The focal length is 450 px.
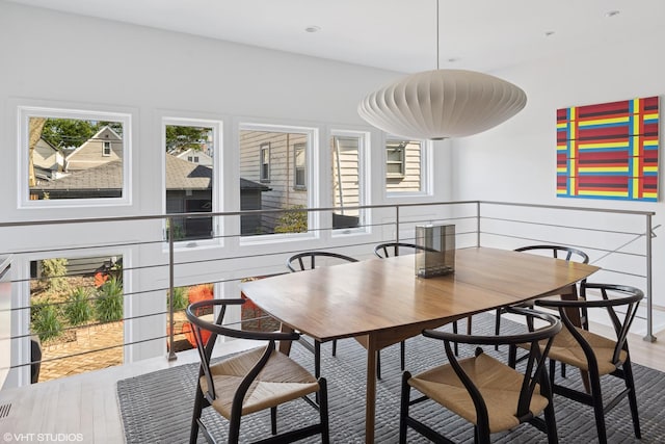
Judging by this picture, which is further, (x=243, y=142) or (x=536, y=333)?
(x=243, y=142)

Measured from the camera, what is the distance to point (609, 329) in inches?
131

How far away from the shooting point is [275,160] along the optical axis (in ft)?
15.8

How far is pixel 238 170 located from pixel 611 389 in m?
3.48

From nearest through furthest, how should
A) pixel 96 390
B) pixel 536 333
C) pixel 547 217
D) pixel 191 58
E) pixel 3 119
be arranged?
pixel 536 333, pixel 96 390, pixel 3 119, pixel 191 58, pixel 547 217

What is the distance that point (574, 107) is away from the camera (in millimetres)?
4613

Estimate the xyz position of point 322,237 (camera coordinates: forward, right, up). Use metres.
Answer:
(4.96, -0.11, -0.17)

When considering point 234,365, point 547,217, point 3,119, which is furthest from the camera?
point 547,217

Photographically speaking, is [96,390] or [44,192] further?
[44,192]

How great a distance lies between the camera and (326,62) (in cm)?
488

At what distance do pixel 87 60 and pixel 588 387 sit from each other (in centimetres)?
417

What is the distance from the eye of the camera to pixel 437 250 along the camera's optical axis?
7.82 feet

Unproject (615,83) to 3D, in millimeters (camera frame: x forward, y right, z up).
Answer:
(4289, 2701, 1318)

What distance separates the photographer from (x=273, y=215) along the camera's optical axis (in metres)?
4.81

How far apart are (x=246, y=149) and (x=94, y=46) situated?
1576 millimetres

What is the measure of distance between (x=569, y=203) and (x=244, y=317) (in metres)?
3.60

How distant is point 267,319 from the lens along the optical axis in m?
4.67

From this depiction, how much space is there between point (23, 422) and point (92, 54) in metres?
2.84

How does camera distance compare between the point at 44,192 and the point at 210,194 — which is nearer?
the point at 44,192

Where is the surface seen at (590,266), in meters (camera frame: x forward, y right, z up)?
(2.53, 1.45, -0.25)

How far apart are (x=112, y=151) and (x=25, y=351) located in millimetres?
1756

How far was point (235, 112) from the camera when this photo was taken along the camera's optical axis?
4367mm

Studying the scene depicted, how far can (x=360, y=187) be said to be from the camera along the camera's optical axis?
17.5ft
